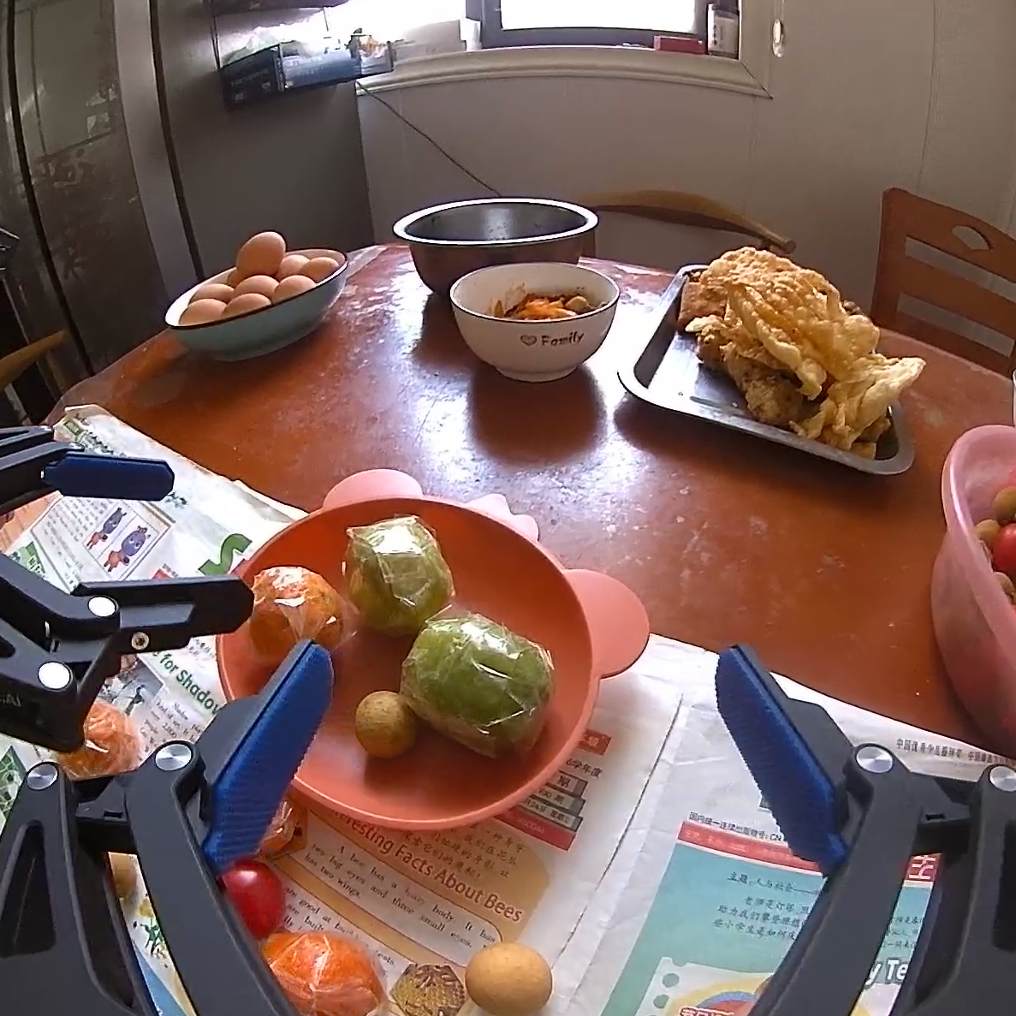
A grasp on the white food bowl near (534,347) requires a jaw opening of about 3.9 inches.
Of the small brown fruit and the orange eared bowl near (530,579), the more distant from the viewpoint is the orange eared bowl.
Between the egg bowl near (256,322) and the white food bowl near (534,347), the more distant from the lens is the egg bowl.
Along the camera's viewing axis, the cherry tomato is 4.6 inches out.
